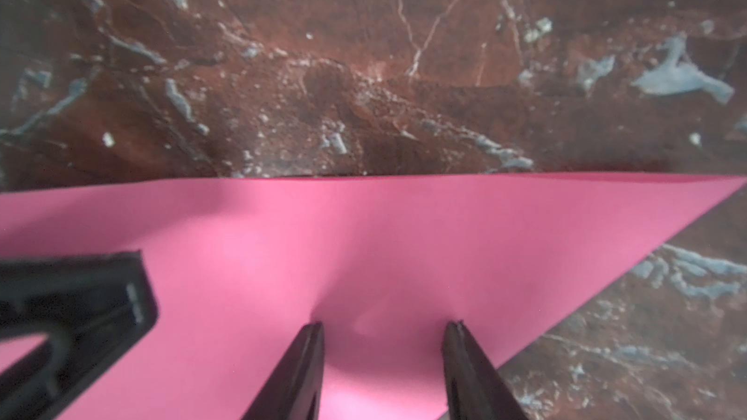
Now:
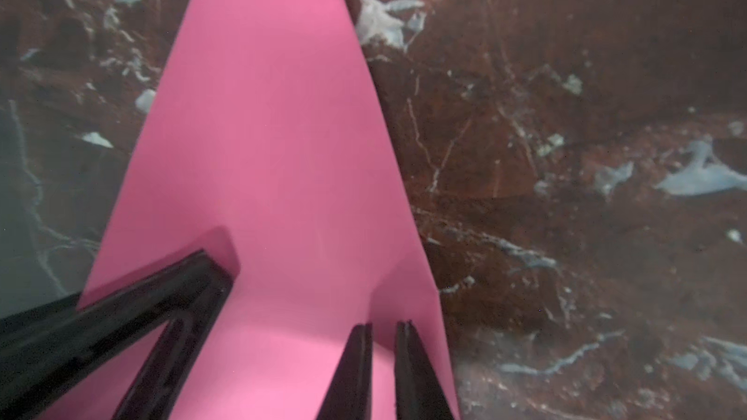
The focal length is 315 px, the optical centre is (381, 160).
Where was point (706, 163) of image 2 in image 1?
[678, 61]
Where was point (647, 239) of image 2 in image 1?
[620, 140]
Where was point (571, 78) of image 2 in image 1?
out of view
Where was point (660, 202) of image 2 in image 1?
[635, 100]
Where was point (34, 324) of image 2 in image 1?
moved
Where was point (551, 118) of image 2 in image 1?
[542, 0]
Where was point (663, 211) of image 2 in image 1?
[637, 110]
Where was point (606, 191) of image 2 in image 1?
[588, 85]
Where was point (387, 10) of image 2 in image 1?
out of view
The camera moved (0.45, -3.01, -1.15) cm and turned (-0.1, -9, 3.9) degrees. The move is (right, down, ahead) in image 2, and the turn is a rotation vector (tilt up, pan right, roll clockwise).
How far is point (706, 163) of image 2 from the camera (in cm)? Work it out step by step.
Same point in image 1: (678, 61)
Lens distortion: small
With the camera's turn undone = (678, 61) rotated by (0.1, 9, -3.9) degrees = (779, 16)
Disparity in y = 16 − 163 = -147 px
Pixels from centre = 16 − 160 = -144 px
Depth = (focal length × move down − pixels from centre × move ahead) ÷ disparity = (315 × (-3.01) − (-144) × (-1.15)) ÷ (-147) = (-948.15 − 165.6) ÷ (-147) = -1113.75 ÷ (-147) = 7.6 cm
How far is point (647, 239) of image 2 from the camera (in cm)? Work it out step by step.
Same point in image 1: (620, 140)
Lens distortion: small
With the camera's turn undone = (620, 140) rotated by (0.1, 9, -3.9) degrees = (707, 116)
Disparity in y = 116 − 239 = -123 px
Pixels from centre = 116 − 160 = -44 px
Depth = (focal length × move down − pixels from centre × move ahead) ÷ disparity = (315 × (-3.01) − (-44) × (-1.15)) ÷ (-123) = (-948.15 − 50.6) ÷ (-123) = -998.75 ÷ (-123) = 8.1 cm
